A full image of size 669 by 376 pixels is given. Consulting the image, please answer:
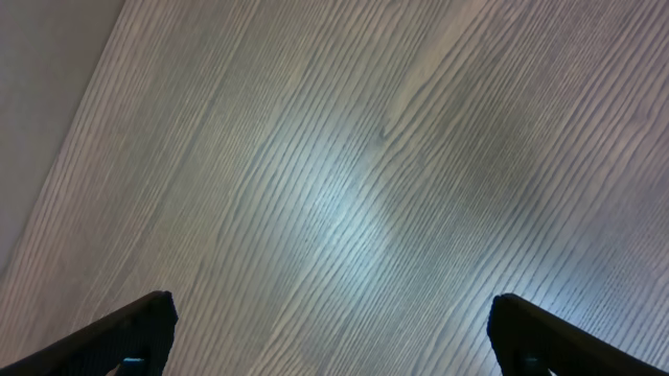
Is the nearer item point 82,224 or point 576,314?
point 576,314

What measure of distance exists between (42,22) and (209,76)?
18.5 centimetres

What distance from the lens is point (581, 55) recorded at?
352 millimetres

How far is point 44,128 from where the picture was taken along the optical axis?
435 millimetres

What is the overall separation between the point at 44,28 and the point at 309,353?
488mm

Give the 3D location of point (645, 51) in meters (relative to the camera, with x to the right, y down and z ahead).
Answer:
(0.319, -0.137, 0.342)

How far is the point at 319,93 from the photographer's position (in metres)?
0.40

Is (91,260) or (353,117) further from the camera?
(91,260)

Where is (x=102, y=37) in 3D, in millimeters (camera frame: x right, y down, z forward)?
(-299, -196, 440)

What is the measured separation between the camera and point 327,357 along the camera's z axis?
0.41 meters

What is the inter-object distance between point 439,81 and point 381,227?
0.577 ft

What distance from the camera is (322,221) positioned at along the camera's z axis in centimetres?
40.3

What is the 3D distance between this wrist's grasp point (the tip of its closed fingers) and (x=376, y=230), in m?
0.30

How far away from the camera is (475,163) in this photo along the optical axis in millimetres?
372

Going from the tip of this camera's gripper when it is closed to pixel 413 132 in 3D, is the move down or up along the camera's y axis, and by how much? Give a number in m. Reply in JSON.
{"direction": "up", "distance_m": 0.096}

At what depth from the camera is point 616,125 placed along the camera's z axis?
0.35 meters

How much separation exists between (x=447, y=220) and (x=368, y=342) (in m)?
0.17

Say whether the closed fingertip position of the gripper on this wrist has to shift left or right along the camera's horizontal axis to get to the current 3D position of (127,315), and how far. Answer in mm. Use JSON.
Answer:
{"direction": "left", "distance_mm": 45}

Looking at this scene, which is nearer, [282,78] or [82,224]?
[282,78]

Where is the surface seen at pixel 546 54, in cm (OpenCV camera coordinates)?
(22.9, -14.0, 35.8)

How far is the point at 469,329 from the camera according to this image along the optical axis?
37.8cm

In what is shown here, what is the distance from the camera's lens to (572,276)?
0.36m

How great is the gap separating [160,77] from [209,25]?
0.09 m

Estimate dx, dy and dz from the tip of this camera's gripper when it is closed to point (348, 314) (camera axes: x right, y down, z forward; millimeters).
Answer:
(20, 117, 306)

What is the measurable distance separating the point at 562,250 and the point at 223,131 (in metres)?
0.41
